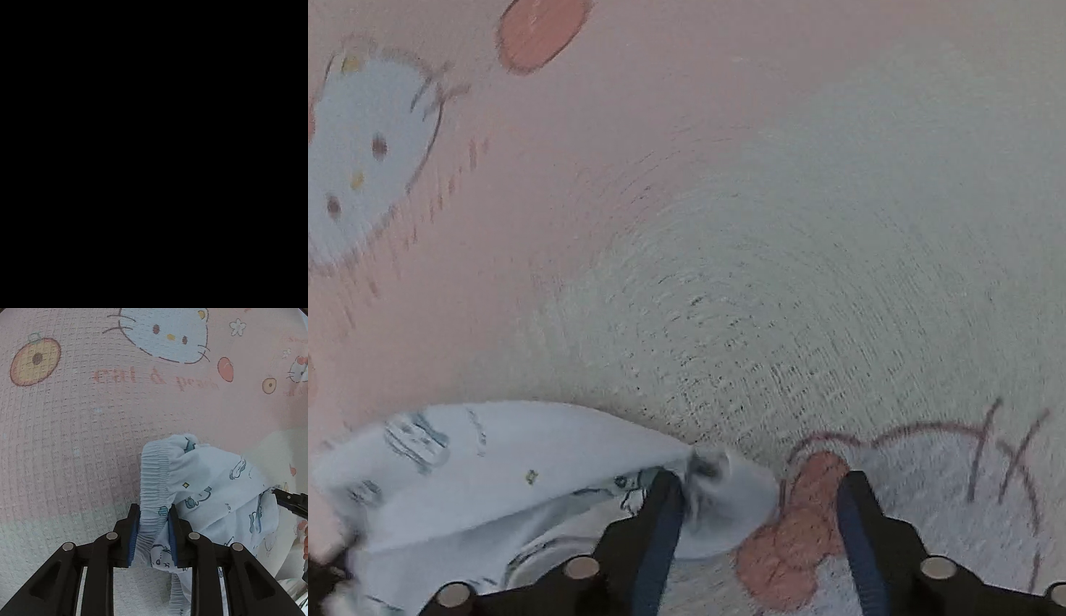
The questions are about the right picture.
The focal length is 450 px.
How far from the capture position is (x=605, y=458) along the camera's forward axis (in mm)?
122

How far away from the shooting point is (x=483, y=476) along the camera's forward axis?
0.13 metres

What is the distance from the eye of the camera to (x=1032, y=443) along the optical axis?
101mm

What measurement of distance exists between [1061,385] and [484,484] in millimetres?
191

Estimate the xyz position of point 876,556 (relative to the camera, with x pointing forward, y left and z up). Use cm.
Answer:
(7.2, -3.6, -4.9)

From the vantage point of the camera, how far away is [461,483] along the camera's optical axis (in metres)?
0.13

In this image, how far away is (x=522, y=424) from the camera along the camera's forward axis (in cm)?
13.4

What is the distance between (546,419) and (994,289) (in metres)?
0.15

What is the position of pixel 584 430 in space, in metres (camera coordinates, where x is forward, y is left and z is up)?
(0.128, 0.032, -0.036)

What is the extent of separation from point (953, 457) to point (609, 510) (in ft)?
0.35

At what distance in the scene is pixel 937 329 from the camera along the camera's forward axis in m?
0.12

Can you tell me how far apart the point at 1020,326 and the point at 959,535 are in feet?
0.23

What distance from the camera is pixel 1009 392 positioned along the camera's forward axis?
4.26 inches

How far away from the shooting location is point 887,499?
116 millimetres

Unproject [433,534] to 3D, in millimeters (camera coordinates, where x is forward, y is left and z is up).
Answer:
(131, 99, -79)

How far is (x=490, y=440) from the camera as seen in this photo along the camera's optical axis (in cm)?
13.4

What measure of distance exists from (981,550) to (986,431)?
0.127 feet

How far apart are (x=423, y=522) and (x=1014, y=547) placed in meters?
0.20
